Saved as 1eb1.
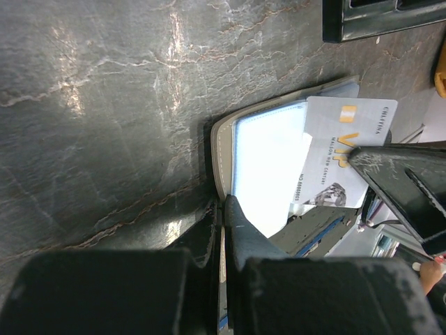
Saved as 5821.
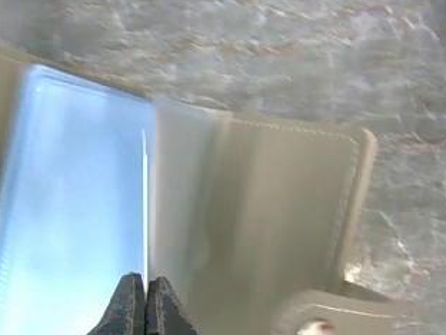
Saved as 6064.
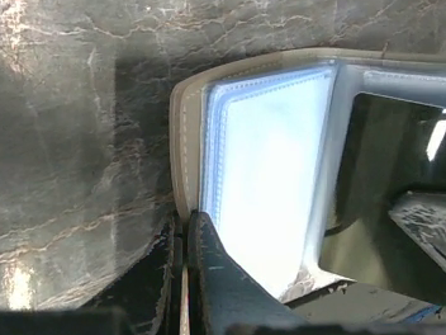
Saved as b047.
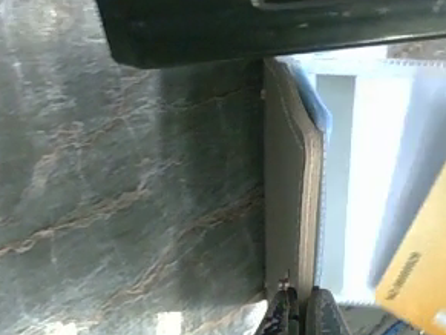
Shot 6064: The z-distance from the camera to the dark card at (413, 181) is 18.1 centimetres.
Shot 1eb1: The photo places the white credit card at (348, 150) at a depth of 18.1 centimetres.
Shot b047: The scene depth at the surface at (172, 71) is 16.5 centimetres.
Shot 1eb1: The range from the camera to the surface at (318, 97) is 16.4 centimetres.
